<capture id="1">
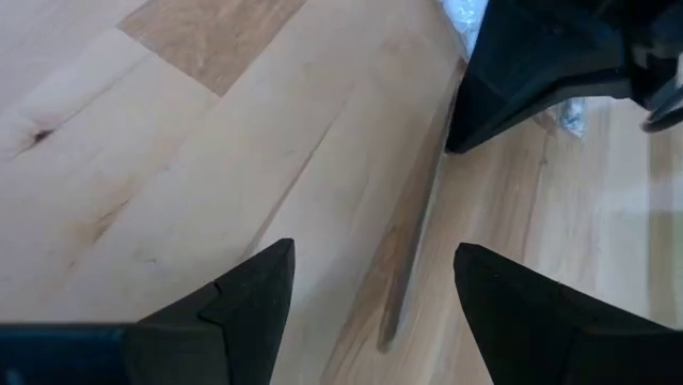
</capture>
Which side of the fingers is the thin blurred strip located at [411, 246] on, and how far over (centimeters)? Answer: 2.0 cm right or so.
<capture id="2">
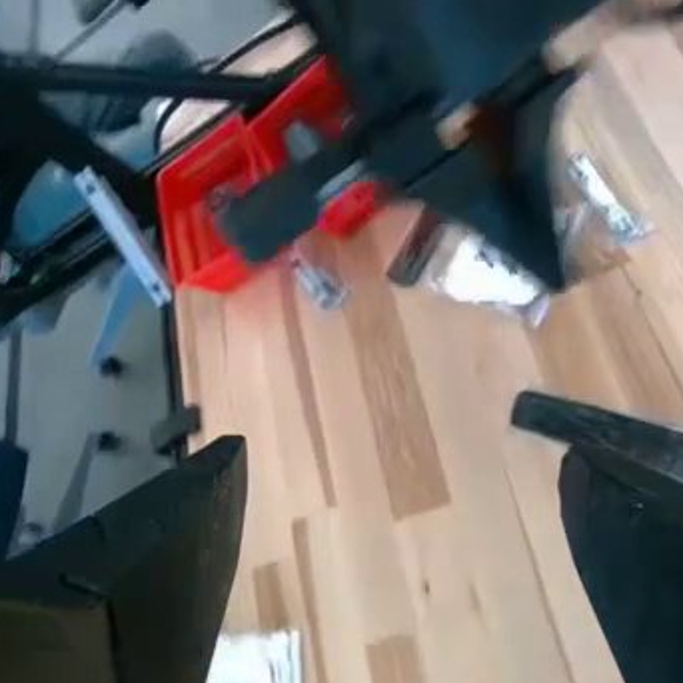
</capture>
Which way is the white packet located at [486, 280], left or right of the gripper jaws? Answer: Confirmed: right.
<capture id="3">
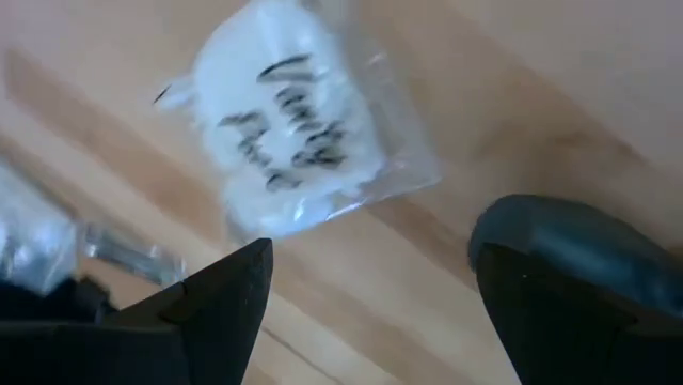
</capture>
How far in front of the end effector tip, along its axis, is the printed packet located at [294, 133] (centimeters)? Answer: It's 2.9 cm.
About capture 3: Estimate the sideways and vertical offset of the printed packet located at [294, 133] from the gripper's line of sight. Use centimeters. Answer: Move 2.8 cm left and 3.2 cm up.
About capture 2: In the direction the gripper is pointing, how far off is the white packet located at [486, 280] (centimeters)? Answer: Roughly 36.1 cm ahead of the tips.
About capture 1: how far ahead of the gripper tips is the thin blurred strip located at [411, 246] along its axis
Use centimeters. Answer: About 4.0 cm along the axis.
